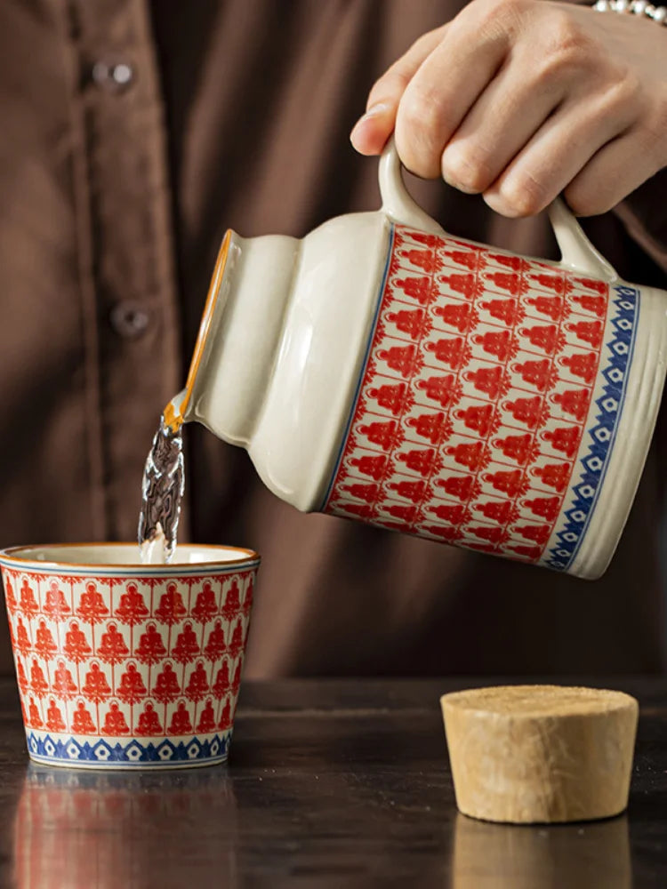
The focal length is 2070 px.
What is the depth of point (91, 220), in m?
0.951
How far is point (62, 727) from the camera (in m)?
0.740
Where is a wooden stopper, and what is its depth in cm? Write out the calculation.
Position in the image: (540, 751)
Opposite edges: (449, 749), (630, 755)
Apparent size = sqrt((630 - 449)^2 + (755 - 749)^2) = 181 px
Actual size ≈ 5.8 cm
Depth = focal length * actual size / apparent size = 2070 * 5.8 / 181 = 66.3 cm
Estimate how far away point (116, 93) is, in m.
0.954
